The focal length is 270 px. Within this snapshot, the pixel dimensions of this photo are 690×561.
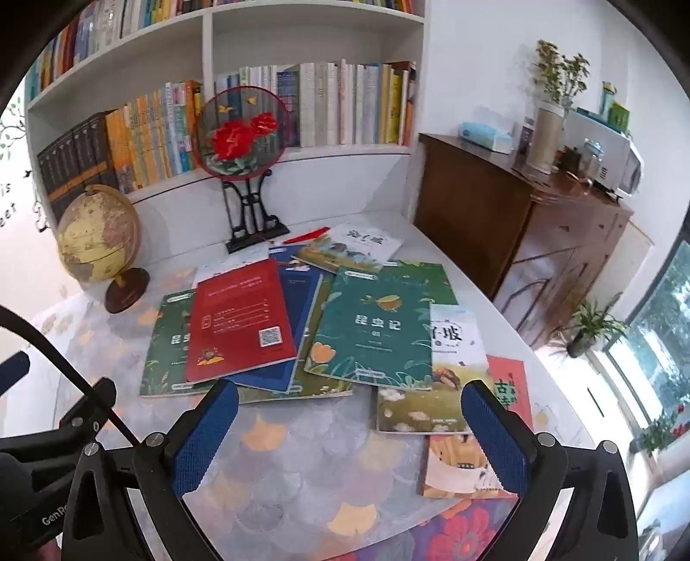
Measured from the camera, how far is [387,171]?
63.2 cm

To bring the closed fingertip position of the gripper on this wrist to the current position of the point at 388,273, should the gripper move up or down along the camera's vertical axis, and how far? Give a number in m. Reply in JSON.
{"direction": "up", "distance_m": 0.091}

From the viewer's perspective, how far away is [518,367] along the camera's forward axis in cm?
36.4

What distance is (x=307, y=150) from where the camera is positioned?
0.531 m

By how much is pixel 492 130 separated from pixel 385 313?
0.568 m

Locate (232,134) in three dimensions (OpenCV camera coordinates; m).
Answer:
(-0.220, -0.323, 0.400)

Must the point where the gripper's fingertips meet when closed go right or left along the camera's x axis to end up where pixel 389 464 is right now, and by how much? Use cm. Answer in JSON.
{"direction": "right", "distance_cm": 5.0}

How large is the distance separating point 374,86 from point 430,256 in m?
0.449

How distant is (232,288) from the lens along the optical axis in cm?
43.8

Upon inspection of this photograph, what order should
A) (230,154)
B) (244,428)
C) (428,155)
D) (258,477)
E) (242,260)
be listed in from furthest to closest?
(428,155)
(242,260)
(230,154)
(244,428)
(258,477)

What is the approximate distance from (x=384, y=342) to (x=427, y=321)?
8.5cm

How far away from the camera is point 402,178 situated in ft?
2.161

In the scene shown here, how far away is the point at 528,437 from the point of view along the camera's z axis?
0.197 feet

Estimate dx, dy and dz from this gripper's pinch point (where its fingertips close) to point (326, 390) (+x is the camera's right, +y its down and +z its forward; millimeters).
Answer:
(-26, 77, 196)

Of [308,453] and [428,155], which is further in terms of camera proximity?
[428,155]

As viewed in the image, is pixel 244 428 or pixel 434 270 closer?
pixel 244 428

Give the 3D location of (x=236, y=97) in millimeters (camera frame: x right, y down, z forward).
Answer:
(-207, -387, 358)

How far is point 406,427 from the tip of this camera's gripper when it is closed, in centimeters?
21.6

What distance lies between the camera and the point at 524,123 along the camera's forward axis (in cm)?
60.1

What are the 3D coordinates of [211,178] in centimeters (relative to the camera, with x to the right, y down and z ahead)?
(-29.4, -26.8, 47.6)

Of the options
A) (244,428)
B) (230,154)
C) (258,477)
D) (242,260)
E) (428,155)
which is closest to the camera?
(258,477)

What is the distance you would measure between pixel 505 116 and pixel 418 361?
81.6 cm

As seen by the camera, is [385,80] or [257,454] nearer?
[257,454]

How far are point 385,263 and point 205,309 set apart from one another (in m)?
0.348

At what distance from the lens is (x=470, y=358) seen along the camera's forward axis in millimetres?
366

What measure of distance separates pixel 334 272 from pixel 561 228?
21.73 inches

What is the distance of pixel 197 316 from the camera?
1.300 ft
